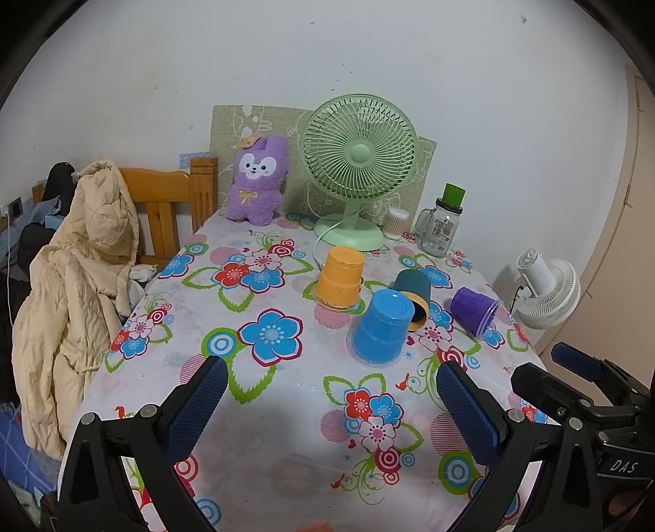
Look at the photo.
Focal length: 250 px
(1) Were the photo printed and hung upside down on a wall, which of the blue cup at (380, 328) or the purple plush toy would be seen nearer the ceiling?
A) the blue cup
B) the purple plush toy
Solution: A
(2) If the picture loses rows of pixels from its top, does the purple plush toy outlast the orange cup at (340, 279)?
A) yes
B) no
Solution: B
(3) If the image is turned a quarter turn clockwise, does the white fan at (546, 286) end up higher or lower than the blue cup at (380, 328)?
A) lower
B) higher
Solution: A
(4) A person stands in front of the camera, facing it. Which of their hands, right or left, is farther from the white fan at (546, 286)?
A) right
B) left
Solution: A
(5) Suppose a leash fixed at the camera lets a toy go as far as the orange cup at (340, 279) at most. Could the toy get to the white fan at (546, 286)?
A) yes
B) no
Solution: B
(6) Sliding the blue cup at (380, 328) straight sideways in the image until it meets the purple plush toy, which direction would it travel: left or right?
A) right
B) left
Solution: B
